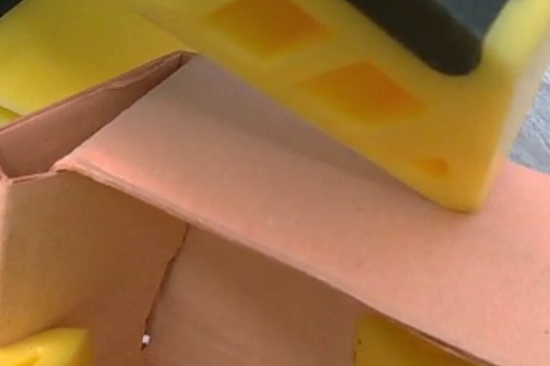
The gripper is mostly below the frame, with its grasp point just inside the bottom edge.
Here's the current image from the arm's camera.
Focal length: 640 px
[INFO] jaw tip to the paper box at (x=207, y=224) distance (millimeters): 33
